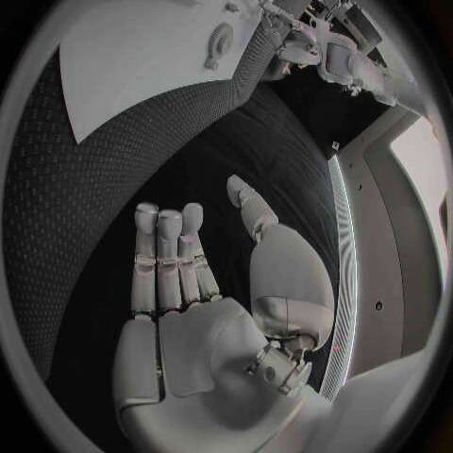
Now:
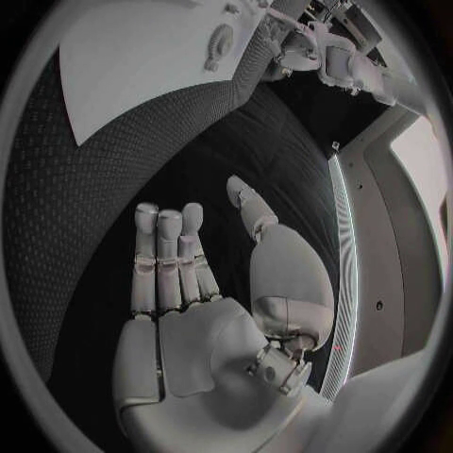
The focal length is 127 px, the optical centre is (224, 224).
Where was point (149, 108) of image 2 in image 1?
[149, 106]
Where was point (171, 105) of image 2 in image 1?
[170, 103]
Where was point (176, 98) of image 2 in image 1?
[175, 97]
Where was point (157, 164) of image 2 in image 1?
[156, 163]
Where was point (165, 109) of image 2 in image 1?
[165, 107]
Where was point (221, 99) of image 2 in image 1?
[221, 98]
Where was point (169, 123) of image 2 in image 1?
[169, 121]
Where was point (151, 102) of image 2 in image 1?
[150, 101]
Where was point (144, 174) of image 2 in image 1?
[144, 173]
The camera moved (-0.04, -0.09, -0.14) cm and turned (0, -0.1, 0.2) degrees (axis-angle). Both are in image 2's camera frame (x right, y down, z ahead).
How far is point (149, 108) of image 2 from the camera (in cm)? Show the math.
Match in image 1: (149, 106)
Lens distortion: too large to triangulate
Estimated depth: about 13.7 cm
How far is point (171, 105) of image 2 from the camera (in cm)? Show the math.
Match in image 1: (170, 103)
Lens distortion: too large to triangulate
Estimated depth: about 17.3 cm
